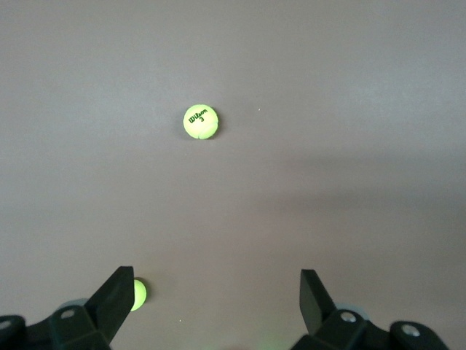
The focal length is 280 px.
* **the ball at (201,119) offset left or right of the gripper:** 6 cm to the left.
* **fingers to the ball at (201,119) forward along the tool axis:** 39 cm.
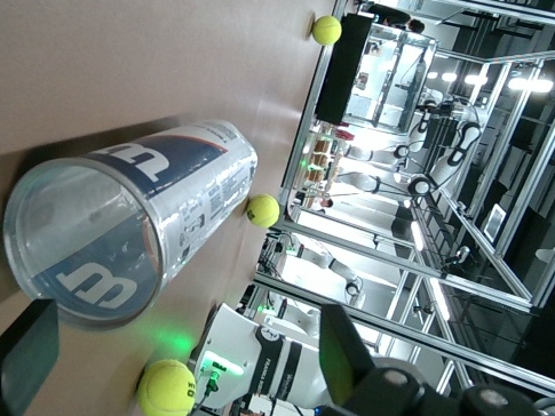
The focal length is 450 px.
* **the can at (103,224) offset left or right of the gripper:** 5 cm to the left.
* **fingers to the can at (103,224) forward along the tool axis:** 9 cm.
